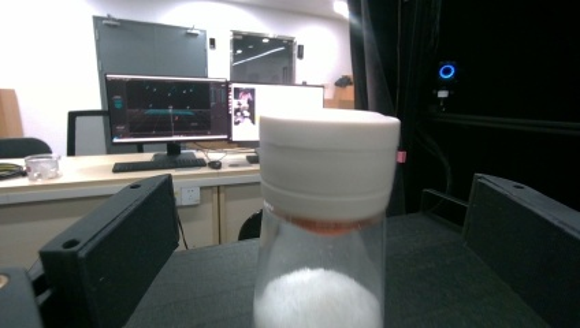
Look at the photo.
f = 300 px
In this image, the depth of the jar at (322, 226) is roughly 11 cm.
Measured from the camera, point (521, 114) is 104 cm away.
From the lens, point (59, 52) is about 274 cm away.
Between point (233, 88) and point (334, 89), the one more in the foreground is point (233, 88).
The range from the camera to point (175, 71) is 304 cm.
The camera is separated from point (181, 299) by 56 cm.
